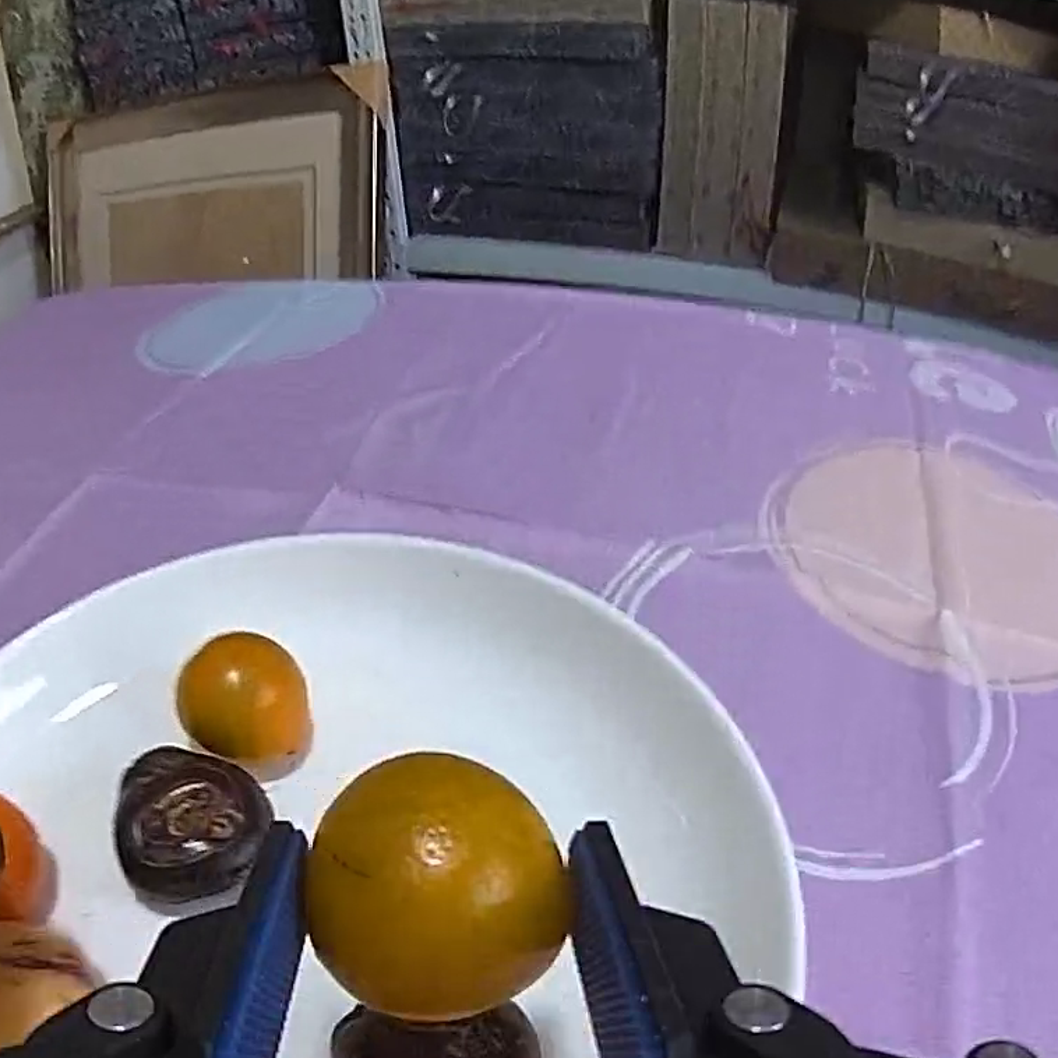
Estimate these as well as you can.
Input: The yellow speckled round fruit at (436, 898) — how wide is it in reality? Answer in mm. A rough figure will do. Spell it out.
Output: Thirty-five millimetres
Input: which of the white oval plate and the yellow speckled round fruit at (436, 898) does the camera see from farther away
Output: The white oval plate
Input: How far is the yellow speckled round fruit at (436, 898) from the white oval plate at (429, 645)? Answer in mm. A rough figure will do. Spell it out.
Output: One hundred sixty-six millimetres
